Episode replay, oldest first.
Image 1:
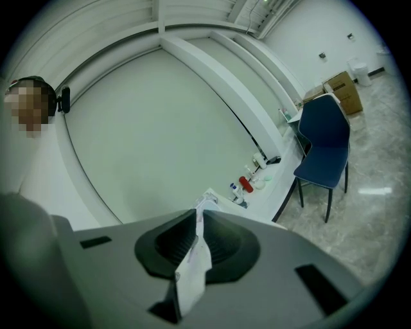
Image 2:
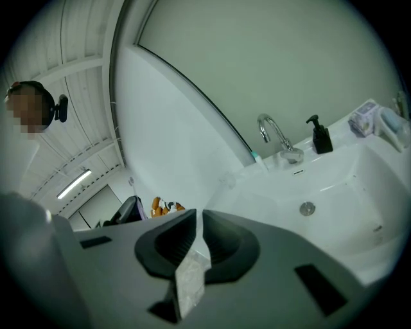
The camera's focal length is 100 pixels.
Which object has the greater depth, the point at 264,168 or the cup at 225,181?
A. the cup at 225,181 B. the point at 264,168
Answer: A
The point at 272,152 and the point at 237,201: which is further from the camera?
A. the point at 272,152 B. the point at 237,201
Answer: A
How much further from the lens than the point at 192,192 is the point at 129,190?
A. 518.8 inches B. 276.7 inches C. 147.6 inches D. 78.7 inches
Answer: D
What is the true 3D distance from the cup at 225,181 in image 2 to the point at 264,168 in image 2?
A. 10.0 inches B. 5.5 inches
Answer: A
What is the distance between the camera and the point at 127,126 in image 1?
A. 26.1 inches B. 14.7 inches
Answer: A
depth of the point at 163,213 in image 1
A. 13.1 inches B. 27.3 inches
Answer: B
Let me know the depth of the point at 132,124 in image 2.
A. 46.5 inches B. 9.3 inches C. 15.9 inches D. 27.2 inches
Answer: A
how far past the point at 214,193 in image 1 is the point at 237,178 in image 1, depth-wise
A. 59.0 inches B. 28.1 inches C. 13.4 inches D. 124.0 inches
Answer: C
